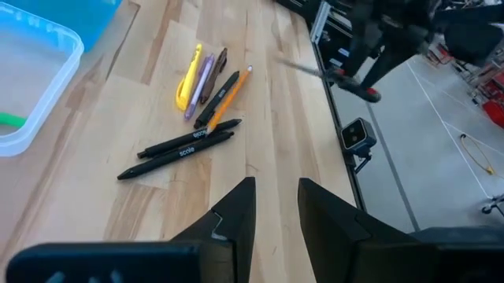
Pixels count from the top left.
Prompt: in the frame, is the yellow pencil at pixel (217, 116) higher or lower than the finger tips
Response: Higher.

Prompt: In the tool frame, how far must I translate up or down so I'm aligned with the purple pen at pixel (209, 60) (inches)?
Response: 1.7 inches up.

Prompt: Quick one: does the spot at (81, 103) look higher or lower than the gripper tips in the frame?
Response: Higher.

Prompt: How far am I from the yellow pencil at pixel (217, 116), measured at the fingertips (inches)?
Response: Approx. 9.2 inches.

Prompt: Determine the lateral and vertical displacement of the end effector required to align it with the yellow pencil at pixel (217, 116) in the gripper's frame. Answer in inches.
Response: 2.3 inches left and 0.9 inches down.

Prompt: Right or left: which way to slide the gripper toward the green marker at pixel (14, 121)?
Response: Left.

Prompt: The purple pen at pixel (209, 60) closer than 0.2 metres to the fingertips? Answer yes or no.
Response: No.

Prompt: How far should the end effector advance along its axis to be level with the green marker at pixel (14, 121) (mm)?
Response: Approx. 113 millimetres.

